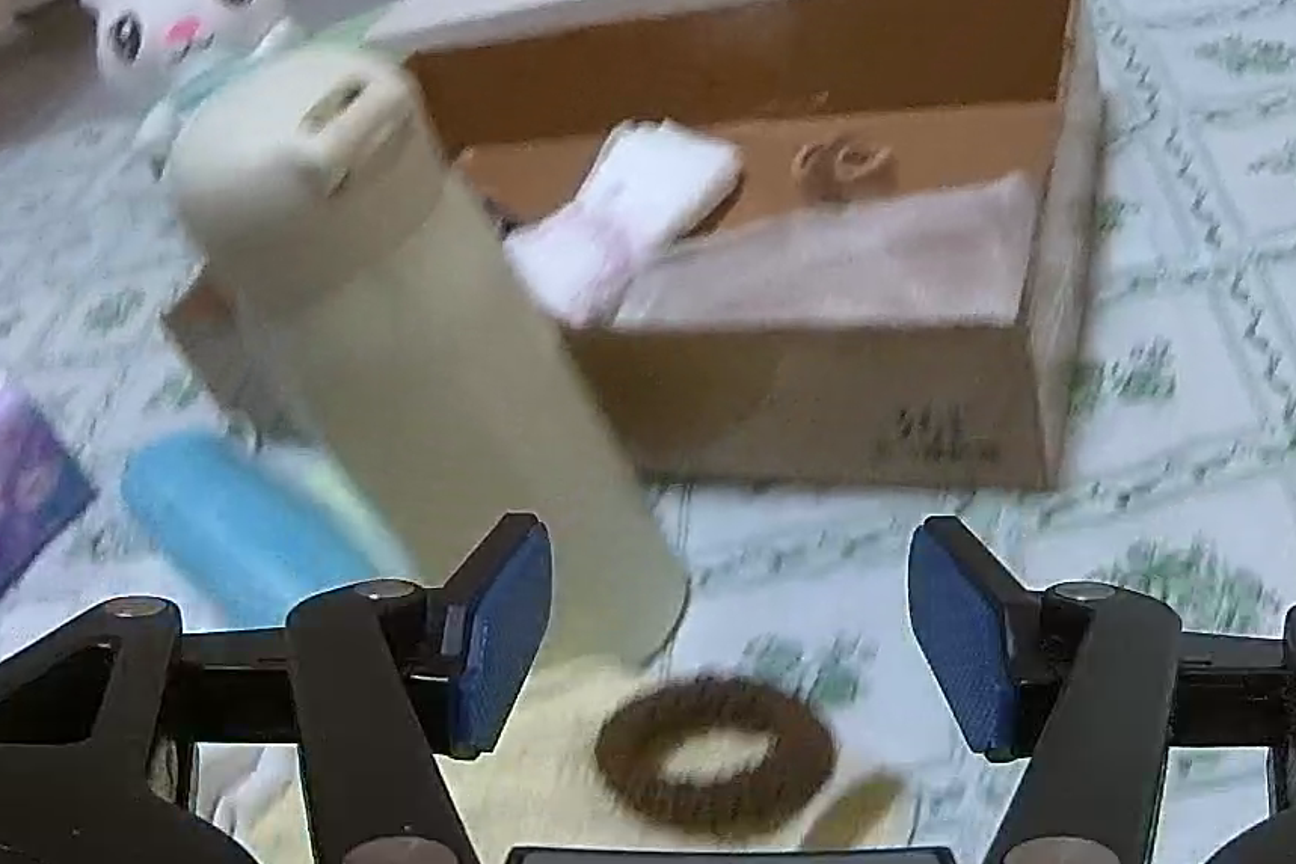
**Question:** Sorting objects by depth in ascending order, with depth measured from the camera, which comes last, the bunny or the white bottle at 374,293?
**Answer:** the bunny

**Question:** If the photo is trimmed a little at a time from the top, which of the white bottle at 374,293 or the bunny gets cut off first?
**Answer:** the bunny

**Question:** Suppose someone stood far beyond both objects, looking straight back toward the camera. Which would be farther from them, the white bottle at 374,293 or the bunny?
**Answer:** the white bottle

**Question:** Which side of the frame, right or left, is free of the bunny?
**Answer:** right

